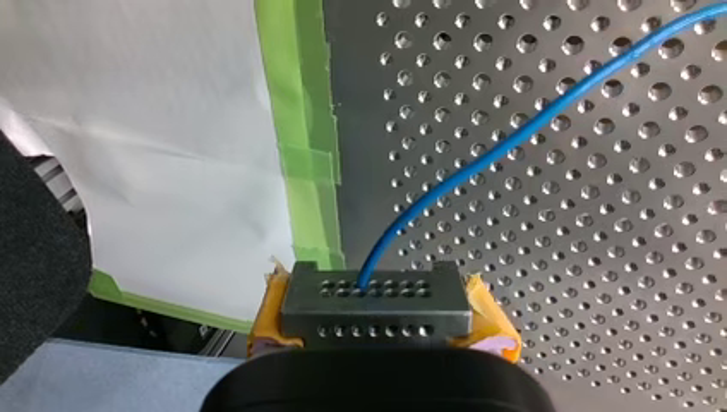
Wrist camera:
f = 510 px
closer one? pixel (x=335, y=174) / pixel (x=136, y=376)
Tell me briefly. Depth-wise, of pixel (x=335, y=174) and pixel (x=136, y=376), the nearer is pixel (x=335, y=174).
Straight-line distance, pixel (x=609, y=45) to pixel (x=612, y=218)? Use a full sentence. Pixel (x=612, y=218) lies at a distance from pixel (x=609, y=45) of about 10.0 cm.
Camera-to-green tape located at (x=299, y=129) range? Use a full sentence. From the viewpoint of this photo, the green tape located at (x=299, y=129) is 32.6 cm away.
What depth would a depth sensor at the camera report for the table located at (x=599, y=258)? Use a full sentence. The estimated depth of the table located at (x=599, y=258) from the camera is 30.9 cm.
